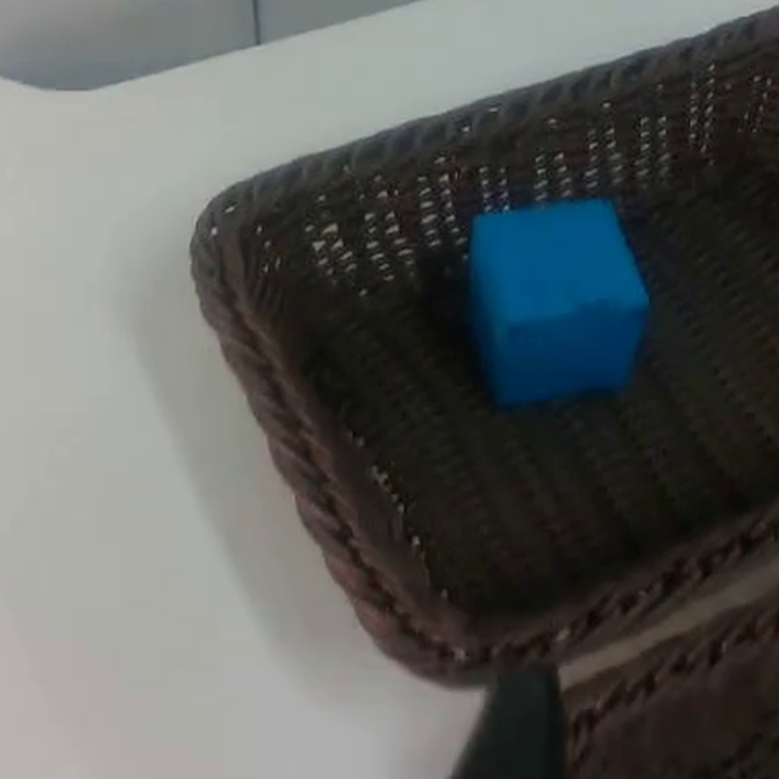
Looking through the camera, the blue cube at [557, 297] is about 419 mm away.
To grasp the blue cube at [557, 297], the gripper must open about 60 mm.
